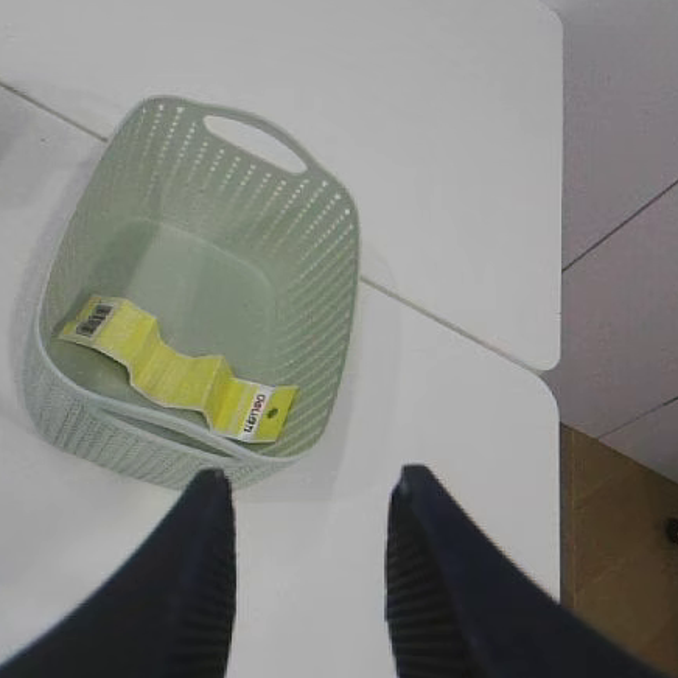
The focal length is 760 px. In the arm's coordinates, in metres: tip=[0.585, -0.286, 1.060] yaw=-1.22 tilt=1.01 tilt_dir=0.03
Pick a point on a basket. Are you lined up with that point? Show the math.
Basket: at (283, 220)
Spot straight below the gripper: (13, 666)
Offset right in the picture ~ 0.117 m
Offset up in the picture ~ 0.268 m
Picture right, in the arm's axes = (cos(yaw), sin(yaw)) = (cos(-1.22), sin(-1.22)) = (0.344, -0.939)
Picture up, in the arm's axes = (-sin(yaw), cos(yaw)) = (0.939, 0.344)
Move = offset right * picture right + offset up * picture up = 0.117 * (0.344, -0.939) + 0.268 * (0.939, 0.344) = (0.292, -0.018) m
New position = tip + move = (0.585, -0.286) + (0.292, -0.018) = (0.877, -0.304) m
Length of the move = sqrt(0.292**2 + (-0.018)**2) = 0.293 m
Lined up (within 0.02 m)? 0.293 >= 0.02, so no
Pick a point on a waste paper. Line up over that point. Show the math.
Waste paper: at (176, 370)
Spot straight below the gripper: (13, 666)
Offset right in the picture ~ 0.063 m
Offset up in the picture ~ 0.161 m
Picture right, in the arm's axes = (cos(yaw), sin(yaw)) = (cos(-1.22), sin(-1.22)) = (0.344, -0.939)
Picture up, in the arm's axes = (-sin(yaw), cos(yaw)) = (0.939, 0.344)
Move = offset right * picture right + offset up * picture up = 0.063 * (0.344, -0.939) + 0.161 * (0.939, 0.344) = (0.173, -0.004) m
New position = tip + move = (0.585, -0.286) + (0.173, -0.004) = (0.758, -0.290) m
Length of the move = sqrt(0.173**2 + (-0.004)**2) = 0.173 m
Already lined up (within 0.02 m)? 0.173 >= 0.02, so no
